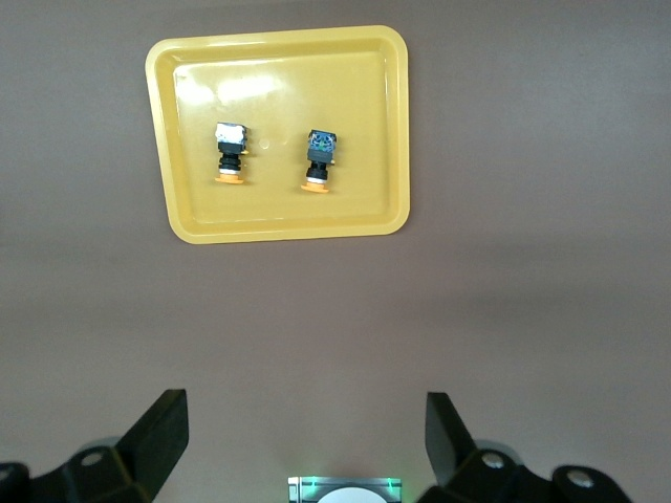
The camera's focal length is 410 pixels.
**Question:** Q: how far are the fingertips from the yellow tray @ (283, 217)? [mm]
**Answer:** 446 millimeters

